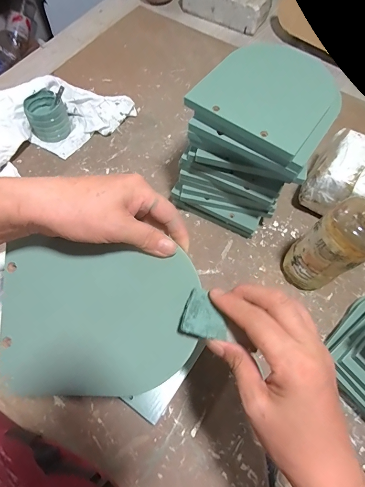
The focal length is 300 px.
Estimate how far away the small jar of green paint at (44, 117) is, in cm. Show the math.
Edges: (43, 88), (54, 142)
True size: about 9.9 cm
Apparent size = sqrt((54 - 43)^2 + (142 - 88)^2) = 55 px
Distance = focal length * true size / apparent size = 300 * 9.9 / 55 = 54.0 cm
